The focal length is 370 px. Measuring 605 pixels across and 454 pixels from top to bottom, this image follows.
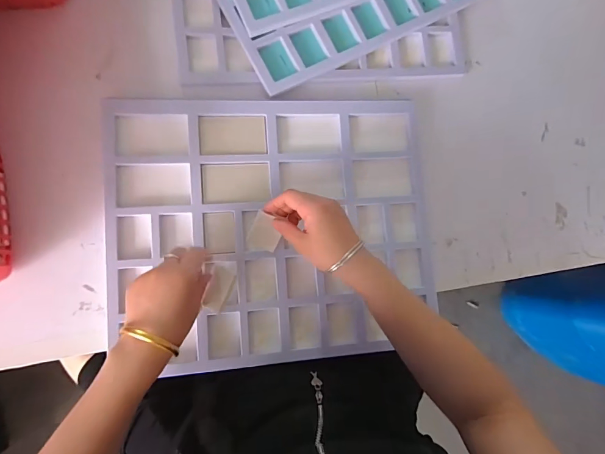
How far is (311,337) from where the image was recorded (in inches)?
19.03

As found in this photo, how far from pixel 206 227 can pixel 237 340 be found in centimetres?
15.0

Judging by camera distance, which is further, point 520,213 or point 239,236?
point 520,213

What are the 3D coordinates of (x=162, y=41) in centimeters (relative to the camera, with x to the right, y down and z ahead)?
(-19.1, -25.3, 49.9)

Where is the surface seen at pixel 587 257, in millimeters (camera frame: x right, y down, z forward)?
(451, 49, 579)

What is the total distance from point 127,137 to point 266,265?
242mm

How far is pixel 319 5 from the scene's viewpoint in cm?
51.1

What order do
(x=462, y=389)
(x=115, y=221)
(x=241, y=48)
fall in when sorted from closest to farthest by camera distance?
(x=462, y=389)
(x=115, y=221)
(x=241, y=48)

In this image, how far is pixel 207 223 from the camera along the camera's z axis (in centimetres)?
47.9

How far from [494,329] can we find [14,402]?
5.193 feet

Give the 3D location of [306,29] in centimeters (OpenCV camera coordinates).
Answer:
(0.6, -28.2, 52.2)

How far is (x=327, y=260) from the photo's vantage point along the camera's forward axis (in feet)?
1.312

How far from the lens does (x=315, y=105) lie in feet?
1.684

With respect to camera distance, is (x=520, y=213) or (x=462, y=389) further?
(x=520, y=213)

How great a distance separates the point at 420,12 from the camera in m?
0.541

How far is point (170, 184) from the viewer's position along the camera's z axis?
18.62 inches

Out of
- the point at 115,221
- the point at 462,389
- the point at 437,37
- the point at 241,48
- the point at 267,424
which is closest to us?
the point at 462,389

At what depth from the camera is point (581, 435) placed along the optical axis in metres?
1.219

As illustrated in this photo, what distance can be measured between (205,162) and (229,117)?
0.227 ft

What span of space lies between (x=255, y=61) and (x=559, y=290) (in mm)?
1021

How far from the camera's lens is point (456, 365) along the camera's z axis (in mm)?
355

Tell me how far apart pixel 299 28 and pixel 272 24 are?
0.040 metres

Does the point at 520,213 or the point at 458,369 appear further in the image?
the point at 520,213
